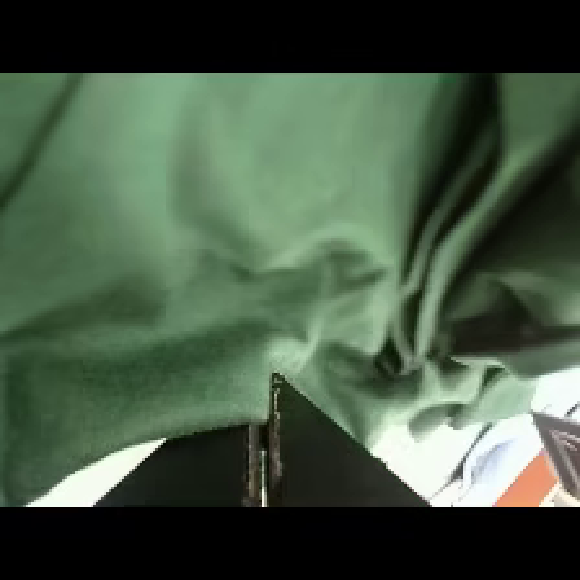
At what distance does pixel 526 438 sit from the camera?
675mm

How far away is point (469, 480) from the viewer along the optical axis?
691 millimetres

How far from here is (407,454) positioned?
1.478 feet

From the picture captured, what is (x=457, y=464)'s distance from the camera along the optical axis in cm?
63.5

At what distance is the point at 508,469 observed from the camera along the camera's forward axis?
0.701 metres

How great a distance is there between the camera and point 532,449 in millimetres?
696
